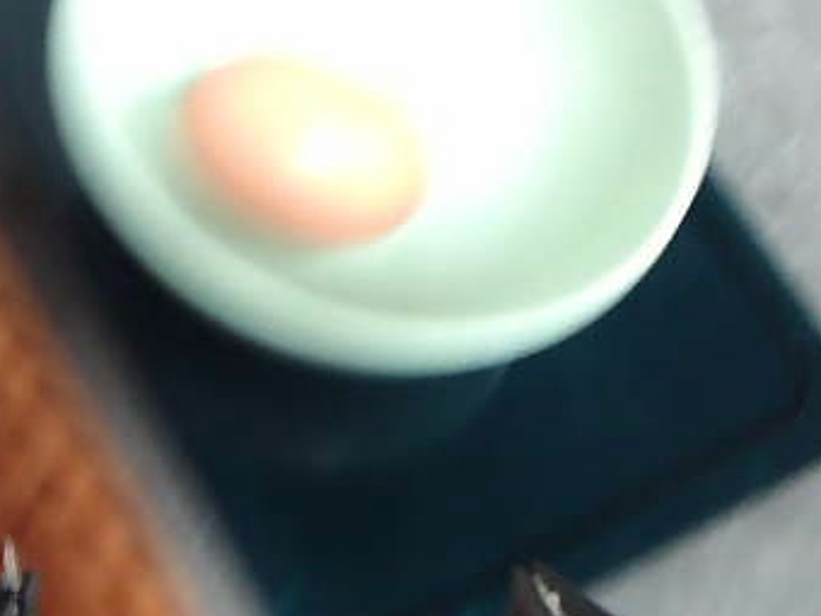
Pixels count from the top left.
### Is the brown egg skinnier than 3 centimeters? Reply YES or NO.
NO

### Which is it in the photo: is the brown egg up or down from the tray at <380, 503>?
up

